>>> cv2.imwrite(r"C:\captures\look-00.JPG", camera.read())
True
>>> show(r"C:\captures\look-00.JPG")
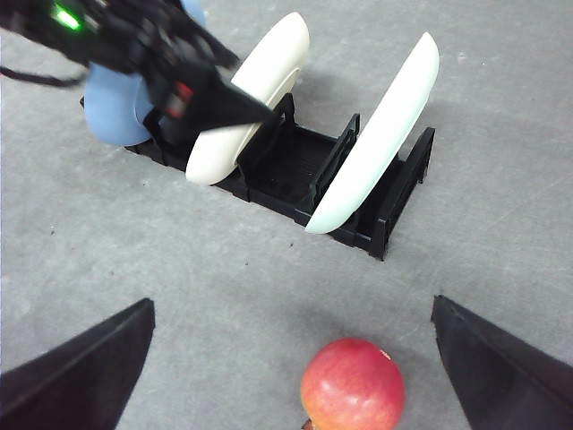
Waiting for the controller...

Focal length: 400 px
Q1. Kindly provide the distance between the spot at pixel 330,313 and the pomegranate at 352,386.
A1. Roughly 10.7 cm

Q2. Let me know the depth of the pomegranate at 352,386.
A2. Roughly 29.5 cm

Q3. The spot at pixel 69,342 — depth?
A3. Roughly 9.2 cm

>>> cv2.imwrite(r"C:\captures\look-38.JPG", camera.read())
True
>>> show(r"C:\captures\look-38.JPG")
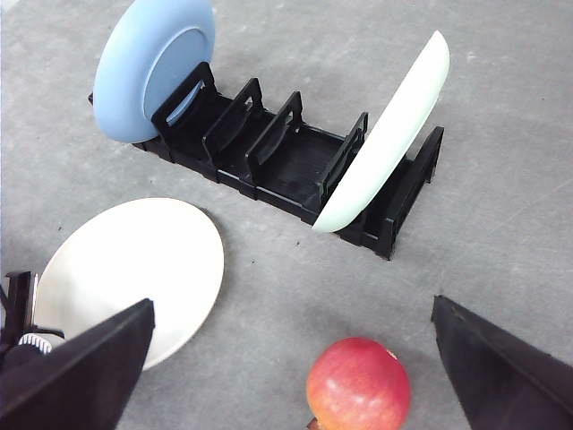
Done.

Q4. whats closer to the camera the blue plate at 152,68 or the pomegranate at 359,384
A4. The pomegranate

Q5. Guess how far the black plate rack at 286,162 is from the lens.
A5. Roughly 49.6 cm

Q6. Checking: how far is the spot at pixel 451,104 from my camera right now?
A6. Roughly 50.5 cm

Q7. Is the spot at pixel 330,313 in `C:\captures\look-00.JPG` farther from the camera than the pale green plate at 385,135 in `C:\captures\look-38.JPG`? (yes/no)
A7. Yes

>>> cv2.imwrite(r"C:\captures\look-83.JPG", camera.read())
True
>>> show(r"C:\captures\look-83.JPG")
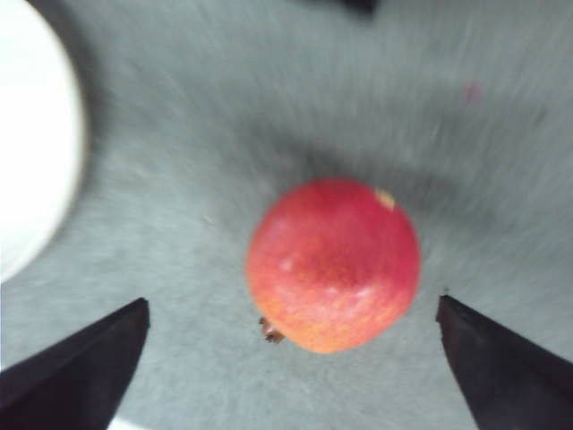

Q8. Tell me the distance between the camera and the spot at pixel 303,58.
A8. Roughly 23.0 cm

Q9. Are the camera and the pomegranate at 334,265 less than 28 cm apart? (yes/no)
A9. Yes

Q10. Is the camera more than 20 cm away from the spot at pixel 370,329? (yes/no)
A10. No

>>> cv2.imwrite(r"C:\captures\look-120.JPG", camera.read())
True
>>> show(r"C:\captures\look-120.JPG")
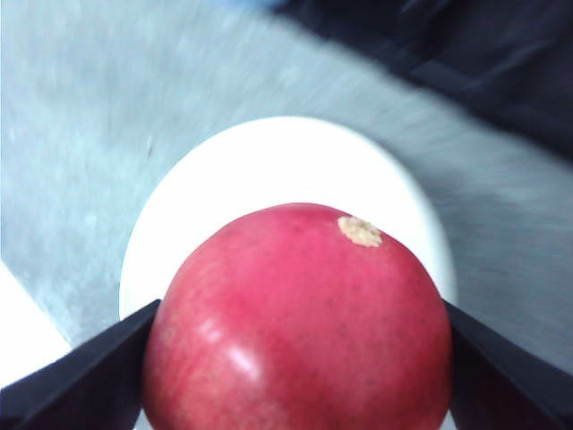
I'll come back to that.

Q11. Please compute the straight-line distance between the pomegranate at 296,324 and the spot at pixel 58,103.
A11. Roughly 38.4 cm

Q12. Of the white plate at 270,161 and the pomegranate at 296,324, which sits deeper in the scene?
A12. The white plate

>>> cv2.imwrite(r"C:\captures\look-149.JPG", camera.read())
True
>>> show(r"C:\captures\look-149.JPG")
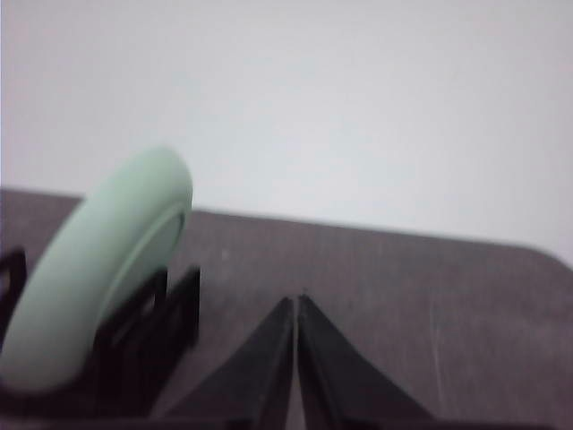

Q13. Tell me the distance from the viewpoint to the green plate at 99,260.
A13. Roughly 23.1 cm

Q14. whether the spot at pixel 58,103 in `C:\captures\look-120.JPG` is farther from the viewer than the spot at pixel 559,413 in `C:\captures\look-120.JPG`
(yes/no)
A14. Yes

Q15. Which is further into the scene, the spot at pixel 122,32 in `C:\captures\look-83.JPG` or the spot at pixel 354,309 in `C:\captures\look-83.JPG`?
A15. The spot at pixel 122,32 in `C:\captures\look-83.JPG`

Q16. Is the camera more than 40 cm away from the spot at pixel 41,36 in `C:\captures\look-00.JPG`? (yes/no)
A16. No

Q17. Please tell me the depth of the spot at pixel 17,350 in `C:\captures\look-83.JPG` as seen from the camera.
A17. Roughly 26.6 cm

